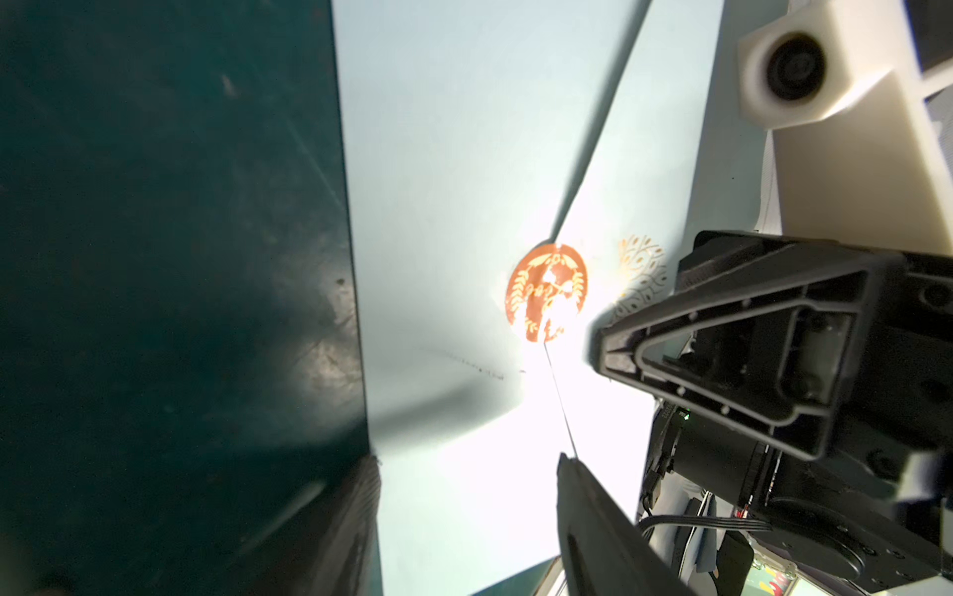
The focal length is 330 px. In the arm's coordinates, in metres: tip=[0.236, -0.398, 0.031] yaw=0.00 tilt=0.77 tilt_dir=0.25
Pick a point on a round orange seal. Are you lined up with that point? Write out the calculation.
Round orange seal: at (546, 291)
Where the gripper would land if lowered vertically: (430, 438)
Error right in the picture: about 0.043 m
Error up in the picture: about 0.040 m
Picture right, in the arm's axes = (cos(yaw), sin(yaw)) = (cos(0.00), sin(0.00)) = (1.000, 0.000)
Picture up, in the arm's axes = (-sin(yaw), cos(yaw)) = (0.000, 1.000)
Move = error right * picture right + error up * picture up = 0.043 * (1.000, 0.000) + 0.040 * (0.000, 1.000) = (0.043, 0.040) m
Target = tip + move = (0.236, -0.398) + (0.043, 0.040) = (0.279, -0.358) m
Length of the move = sqrt(0.043^2 + 0.040^2) = 0.059 m
Lined up (within 0.02 m)? 0.059 >= 0.02, so no
